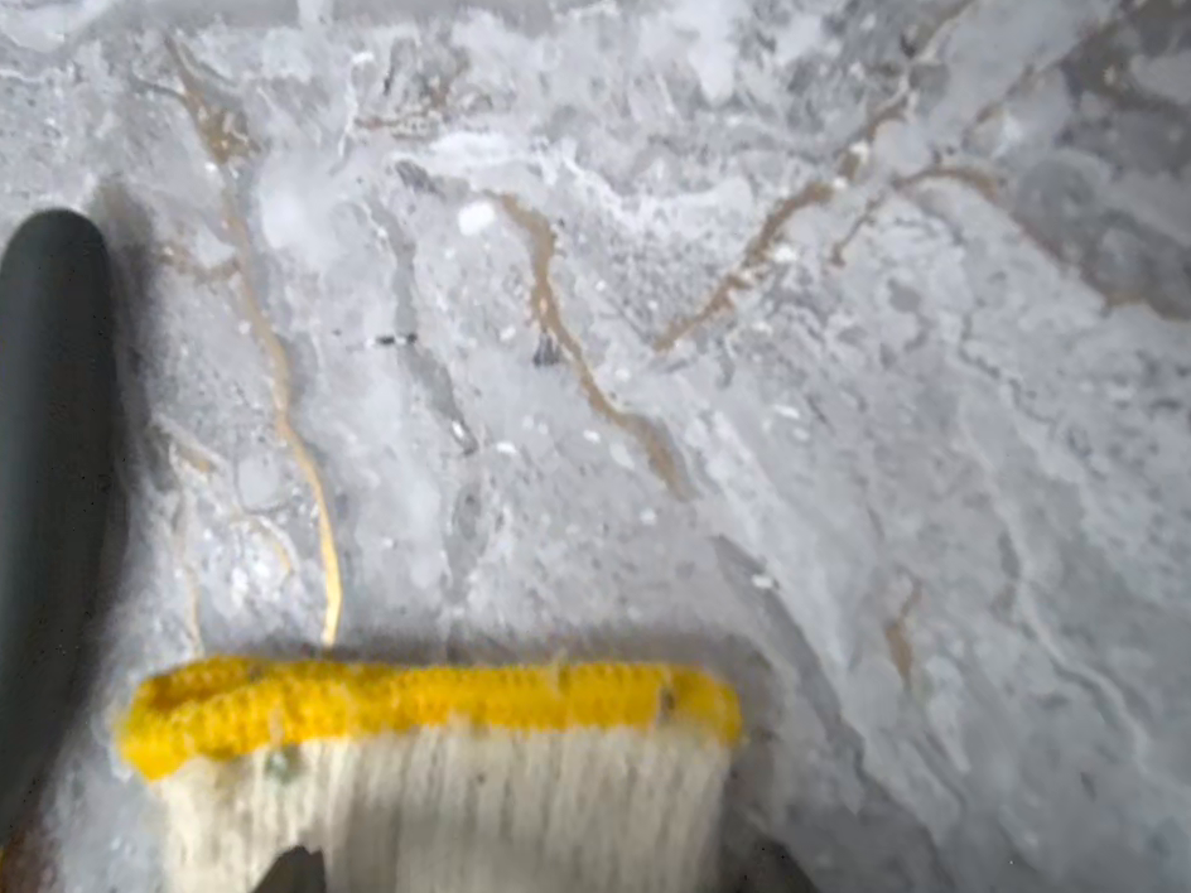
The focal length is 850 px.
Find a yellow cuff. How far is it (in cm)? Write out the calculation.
Location: (430, 696)
Edges: (121, 724), (731, 689)
Size in the image = √((731 - 121)² + (724 - 689)²) = 611 px
True size ≈ 7.4 cm
Depth = focal length · true size / size in the image = 850 · 7.4 / 611 = 10.3 cm
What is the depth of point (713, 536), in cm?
10.4
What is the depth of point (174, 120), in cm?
13.2
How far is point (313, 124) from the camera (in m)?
0.126
